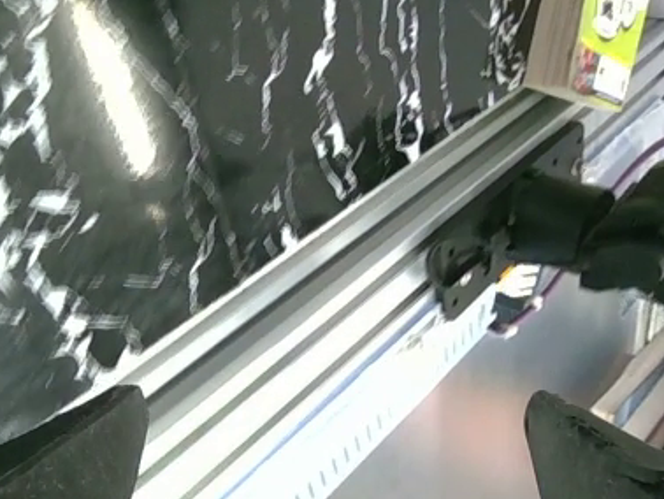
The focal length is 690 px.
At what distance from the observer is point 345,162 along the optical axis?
360mm

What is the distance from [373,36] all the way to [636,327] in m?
0.634

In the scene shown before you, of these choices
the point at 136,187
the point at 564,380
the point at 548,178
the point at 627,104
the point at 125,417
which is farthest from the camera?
the point at 564,380

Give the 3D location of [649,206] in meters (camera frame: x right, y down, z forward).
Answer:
(0.188, -0.025, 0.406)

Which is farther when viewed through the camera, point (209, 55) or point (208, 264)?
point (208, 264)

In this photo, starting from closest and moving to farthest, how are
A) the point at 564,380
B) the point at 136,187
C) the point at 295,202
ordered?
the point at 136,187, the point at 295,202, the point at 564,380

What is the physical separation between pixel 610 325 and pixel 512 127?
1.234 ft

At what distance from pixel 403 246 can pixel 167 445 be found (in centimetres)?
18.4

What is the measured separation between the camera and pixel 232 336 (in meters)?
0.331

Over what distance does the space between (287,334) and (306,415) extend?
0.056 metres

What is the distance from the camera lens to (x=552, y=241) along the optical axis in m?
0.460

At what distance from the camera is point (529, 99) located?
496mm

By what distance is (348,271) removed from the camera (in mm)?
385

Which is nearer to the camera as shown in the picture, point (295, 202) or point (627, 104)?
point (295, 202)

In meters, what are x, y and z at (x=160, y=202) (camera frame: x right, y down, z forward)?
(-0.069, -0.018, 0.282)

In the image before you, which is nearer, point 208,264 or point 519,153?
point 208,264

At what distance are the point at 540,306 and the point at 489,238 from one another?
137mm

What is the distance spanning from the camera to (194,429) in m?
0.324

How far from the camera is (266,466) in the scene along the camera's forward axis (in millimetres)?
369

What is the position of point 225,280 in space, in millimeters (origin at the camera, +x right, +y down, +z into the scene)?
(-49, 15, 318)

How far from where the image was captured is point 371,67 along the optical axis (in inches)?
14.06

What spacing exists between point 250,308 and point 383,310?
0.111 m

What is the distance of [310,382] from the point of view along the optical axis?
1.251 ft
